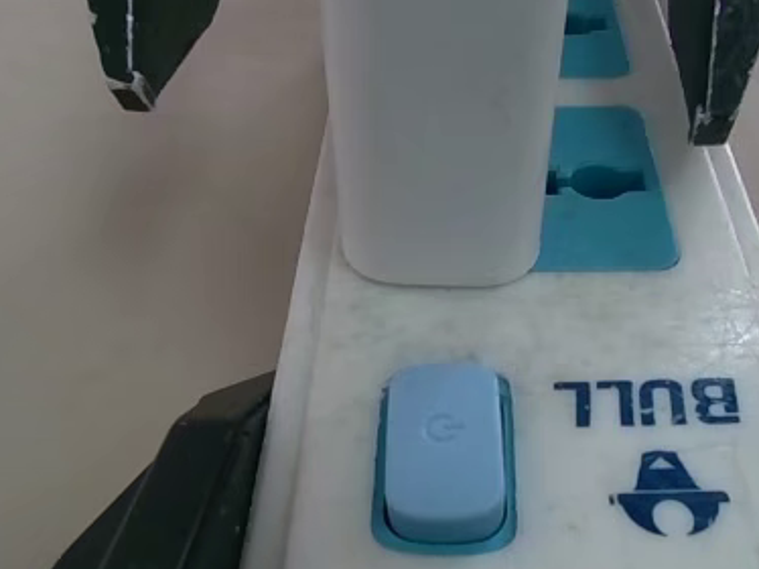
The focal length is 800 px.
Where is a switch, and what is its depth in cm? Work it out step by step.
Location: (443, 462)
Edges: (382, 453), (506, 453)
Apparent size = 506 - 382 = 124 px
Physical size ≈ 1.1 cm
Depth = focal length * physical size / apparent size = 800 * 1.1 / 124 = 7.1 cm
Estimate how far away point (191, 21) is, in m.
0.115
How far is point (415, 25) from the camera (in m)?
0.073
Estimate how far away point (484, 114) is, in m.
0.080
